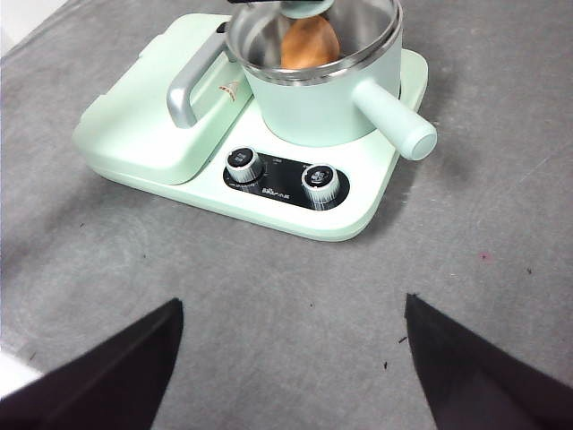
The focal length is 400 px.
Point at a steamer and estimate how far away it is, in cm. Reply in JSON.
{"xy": [322, 102], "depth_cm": 35.8}
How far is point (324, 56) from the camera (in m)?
0.371
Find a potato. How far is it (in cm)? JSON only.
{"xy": [309, 40], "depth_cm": 37.2}
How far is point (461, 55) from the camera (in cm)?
52.2
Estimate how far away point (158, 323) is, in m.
0.103
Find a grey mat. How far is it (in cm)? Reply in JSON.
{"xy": [501, 270], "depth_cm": 35.5}
